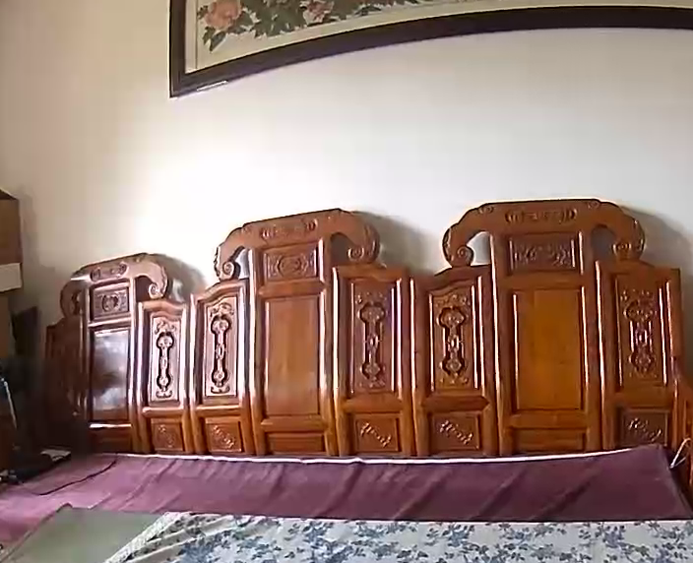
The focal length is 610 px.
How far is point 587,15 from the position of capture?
147.0 centimetres

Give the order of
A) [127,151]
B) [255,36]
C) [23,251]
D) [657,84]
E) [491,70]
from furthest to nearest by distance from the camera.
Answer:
[23,251], [127,151], [255,36], [491,70], [657,84]

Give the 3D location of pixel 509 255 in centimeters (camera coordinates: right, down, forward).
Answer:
(41.7, -7.5, 154.3)

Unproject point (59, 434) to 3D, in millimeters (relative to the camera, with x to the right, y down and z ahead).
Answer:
(-1073, 486, 2010)

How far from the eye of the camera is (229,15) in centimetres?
184.2

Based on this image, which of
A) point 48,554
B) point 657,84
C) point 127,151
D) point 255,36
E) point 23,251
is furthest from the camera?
point 23,251

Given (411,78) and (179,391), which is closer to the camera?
(411,78)

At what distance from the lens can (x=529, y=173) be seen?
156.4cm

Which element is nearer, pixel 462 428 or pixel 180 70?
pixel 462 428

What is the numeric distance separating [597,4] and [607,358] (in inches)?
38.79

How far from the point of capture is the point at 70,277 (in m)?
2.135

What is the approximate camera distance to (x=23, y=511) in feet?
4.661

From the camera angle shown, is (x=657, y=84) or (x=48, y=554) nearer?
(x=48, y=554)

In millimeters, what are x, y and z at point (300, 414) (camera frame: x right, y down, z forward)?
(-132, 370, 1683)

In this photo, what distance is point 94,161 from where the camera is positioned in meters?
2.076

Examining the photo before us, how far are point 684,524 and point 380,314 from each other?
3.351 feet

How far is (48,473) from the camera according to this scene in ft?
5.746

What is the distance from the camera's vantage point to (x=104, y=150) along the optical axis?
80.87 inches

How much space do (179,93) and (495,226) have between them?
112.9 cm

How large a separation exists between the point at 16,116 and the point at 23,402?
1186 mm

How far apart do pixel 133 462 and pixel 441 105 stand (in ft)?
4.550

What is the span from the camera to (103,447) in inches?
76.07

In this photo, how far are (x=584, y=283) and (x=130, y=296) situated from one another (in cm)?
142.6
